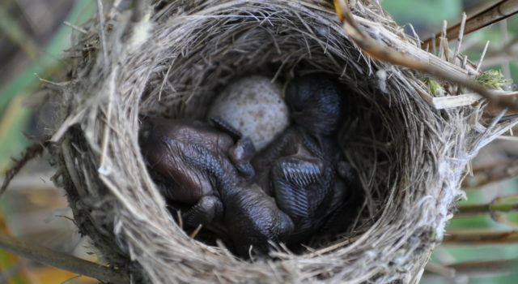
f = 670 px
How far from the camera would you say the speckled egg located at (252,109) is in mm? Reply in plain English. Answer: Roughly 138 mm.
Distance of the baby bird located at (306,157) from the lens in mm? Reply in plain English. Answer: 137 mm, roughly.
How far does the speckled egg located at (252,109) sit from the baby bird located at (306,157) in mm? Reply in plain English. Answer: My estimate is 15 mm.
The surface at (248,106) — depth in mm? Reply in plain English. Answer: The surface at (248,106) sits about 138 mm away.
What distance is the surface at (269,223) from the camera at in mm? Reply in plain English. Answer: 128 mm, roughly.
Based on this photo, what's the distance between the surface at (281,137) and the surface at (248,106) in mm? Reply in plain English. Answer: They're about 10 mm apart.
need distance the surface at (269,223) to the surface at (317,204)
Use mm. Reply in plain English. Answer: About 13 mm, straight-line.
